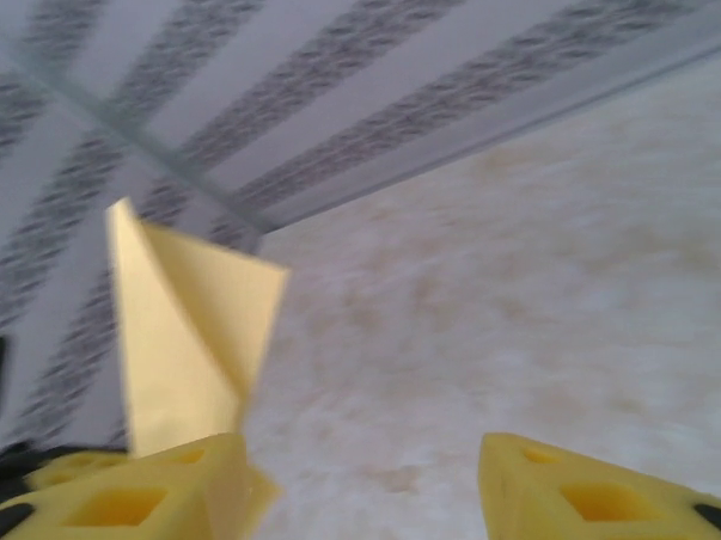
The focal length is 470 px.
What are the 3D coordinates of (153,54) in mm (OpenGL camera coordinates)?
(-305, 318, -693)

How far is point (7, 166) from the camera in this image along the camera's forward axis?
707mm

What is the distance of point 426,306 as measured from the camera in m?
0.544

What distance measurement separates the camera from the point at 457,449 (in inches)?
16.59

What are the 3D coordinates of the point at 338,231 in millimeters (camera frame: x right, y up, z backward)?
(-35, 63, -766)

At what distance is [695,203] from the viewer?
1.295 feet

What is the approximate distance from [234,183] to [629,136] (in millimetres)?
660

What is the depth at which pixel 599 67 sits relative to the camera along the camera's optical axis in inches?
21.68

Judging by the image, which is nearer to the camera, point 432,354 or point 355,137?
point 432,354

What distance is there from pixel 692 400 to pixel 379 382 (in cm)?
29.6

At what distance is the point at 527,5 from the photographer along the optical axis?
519 millimetres

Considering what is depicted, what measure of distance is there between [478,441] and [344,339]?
0.795 feet

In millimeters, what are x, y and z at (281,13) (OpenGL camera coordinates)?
(-100, 325, -597)

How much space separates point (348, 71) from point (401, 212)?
0.205 metres

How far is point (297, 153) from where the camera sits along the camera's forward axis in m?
0.792

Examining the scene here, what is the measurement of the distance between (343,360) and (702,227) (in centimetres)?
39.5

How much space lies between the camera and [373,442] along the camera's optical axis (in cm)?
49.1

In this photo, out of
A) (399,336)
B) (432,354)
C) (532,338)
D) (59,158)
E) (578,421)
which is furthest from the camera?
(59,158)

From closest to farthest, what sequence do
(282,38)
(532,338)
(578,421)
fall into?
(578,421) < (532,338) < (282,38)

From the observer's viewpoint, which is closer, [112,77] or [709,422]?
[709,422]

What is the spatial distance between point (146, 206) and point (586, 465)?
2.899 ft

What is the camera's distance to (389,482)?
0.452 meters

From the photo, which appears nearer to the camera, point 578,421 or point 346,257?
point 578,421
